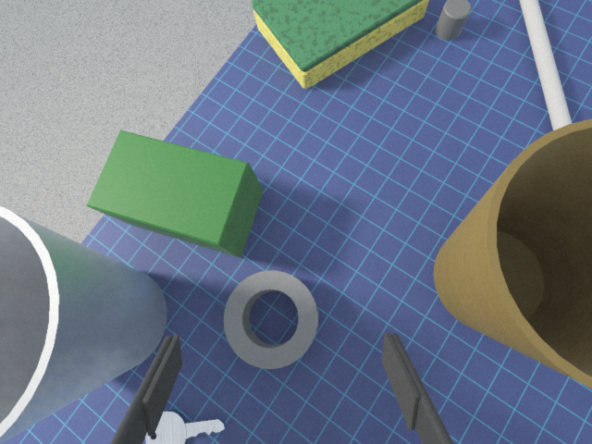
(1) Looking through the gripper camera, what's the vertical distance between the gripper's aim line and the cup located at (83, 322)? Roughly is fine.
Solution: 8 mm up
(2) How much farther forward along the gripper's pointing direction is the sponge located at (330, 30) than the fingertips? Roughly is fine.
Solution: 150 mm
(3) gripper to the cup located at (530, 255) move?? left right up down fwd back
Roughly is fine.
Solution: 146 mm right / 1 mm up / 78 mm forward
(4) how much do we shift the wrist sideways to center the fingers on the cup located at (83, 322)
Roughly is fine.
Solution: 73 mm left
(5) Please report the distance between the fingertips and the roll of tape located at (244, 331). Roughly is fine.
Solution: 74 mm
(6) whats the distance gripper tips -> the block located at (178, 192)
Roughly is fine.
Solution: 104 mm
